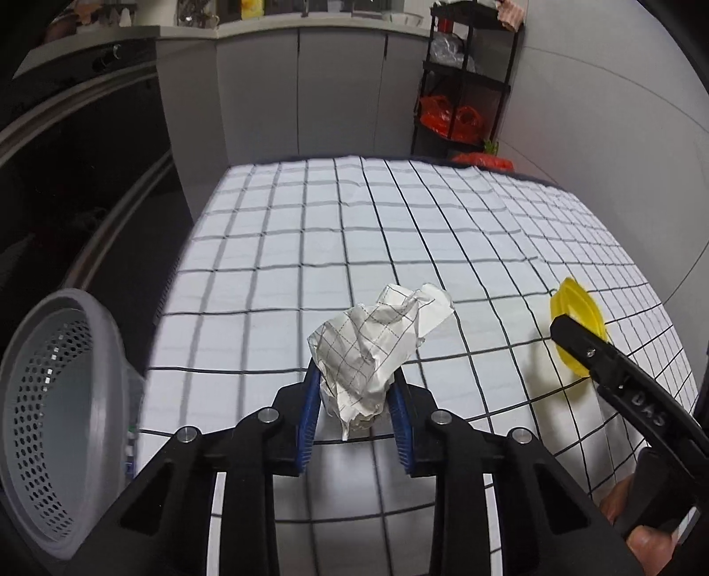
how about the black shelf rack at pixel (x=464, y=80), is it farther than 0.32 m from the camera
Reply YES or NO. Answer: YES.
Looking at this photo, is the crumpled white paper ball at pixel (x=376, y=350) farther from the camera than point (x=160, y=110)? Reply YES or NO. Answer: NO.
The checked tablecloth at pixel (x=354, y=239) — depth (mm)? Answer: 249 mm.
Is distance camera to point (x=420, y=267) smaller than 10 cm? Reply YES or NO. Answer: NO.
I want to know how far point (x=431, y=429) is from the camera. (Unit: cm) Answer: 7.3 cm.
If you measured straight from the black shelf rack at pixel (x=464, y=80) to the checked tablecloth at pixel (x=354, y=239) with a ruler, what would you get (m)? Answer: 0.814 m.
